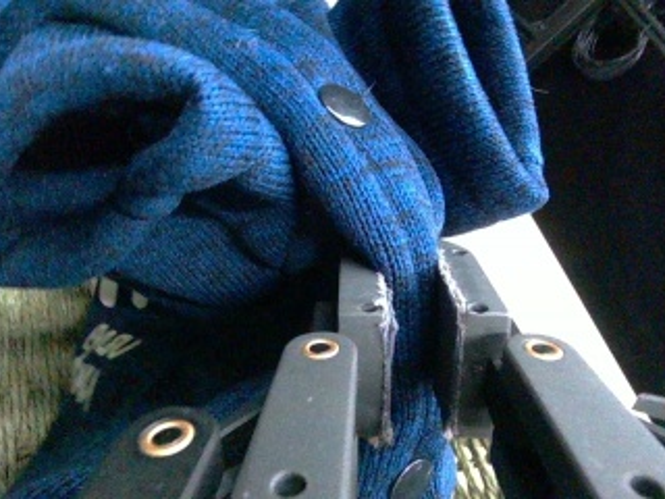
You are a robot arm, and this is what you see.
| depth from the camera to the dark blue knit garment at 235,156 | 8.4 cm. |
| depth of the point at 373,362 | 8.0 cm. |
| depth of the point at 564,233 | 146.3 cm. |
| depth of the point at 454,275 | 9.0 cm. |
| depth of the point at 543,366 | 6.7 cm. |
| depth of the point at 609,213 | 137.1 cm. |
